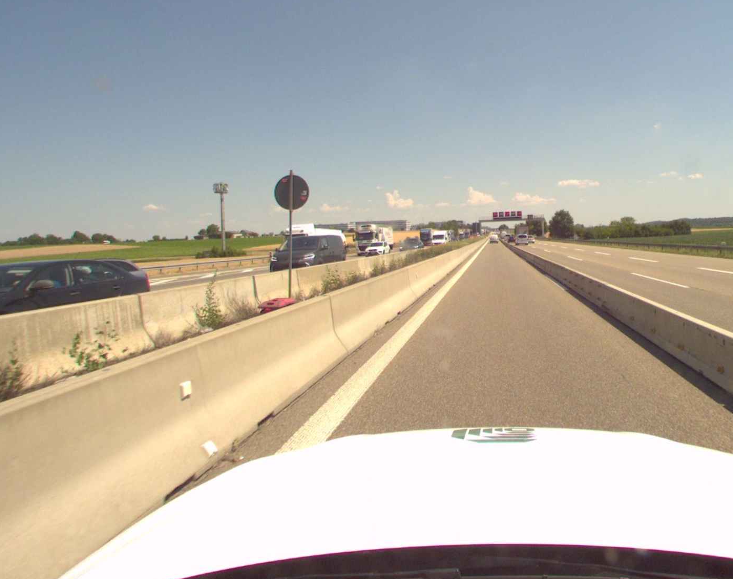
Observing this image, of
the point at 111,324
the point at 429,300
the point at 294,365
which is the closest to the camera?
the point at 294,365

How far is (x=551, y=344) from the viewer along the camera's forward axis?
6.90 meters

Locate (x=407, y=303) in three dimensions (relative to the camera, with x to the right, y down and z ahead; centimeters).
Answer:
(95, 30, 1130)

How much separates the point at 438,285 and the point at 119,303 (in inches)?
393

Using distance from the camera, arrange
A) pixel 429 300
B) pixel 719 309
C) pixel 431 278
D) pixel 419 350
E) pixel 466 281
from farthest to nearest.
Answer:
pixel 466 281 → pixel 431 278 → pixel 429 300 → pixel 719 309 → pixel 419 350

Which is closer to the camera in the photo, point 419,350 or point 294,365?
point 294,365

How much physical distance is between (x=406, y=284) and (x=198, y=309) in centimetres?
452

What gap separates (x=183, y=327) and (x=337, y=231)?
58.3 m

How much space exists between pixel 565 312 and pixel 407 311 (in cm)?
323

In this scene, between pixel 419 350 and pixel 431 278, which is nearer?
pixel 419 350

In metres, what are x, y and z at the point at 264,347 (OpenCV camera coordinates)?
(-0.86, 0.50, 5.08)

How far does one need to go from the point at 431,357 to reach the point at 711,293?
362 inches

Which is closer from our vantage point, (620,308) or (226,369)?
(226,369)

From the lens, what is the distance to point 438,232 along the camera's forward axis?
240 ft

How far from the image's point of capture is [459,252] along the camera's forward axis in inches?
1255

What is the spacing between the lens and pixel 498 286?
50.1 feet

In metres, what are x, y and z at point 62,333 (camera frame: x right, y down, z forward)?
(-3.47, 0.46, 7.19)

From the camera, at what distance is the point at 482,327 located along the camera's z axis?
27.8 feet

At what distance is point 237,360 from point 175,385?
79 cm

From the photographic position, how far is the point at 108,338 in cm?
779

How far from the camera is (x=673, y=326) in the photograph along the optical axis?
229 inches

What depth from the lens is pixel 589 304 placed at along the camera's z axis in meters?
10.5

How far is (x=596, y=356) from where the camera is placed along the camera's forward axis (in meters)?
6.04
